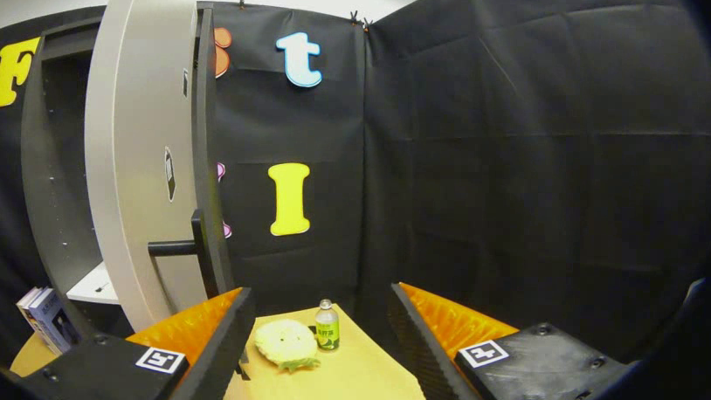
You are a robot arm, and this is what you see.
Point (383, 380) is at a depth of 56.8 centimeters.
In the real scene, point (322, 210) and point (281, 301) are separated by 46.2 centimeters, point to point.
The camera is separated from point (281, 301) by 107.3 centimeters.
